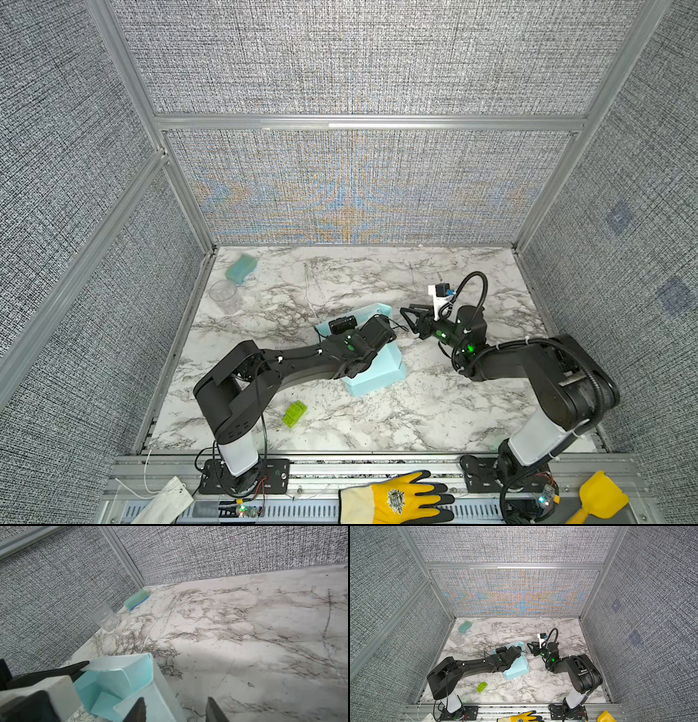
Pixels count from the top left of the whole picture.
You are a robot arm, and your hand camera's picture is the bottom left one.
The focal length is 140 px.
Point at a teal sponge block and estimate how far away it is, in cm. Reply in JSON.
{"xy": [136, 598], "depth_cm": 61.6}
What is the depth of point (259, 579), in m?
0.346
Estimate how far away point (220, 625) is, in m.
0.302
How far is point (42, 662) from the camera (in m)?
0.585
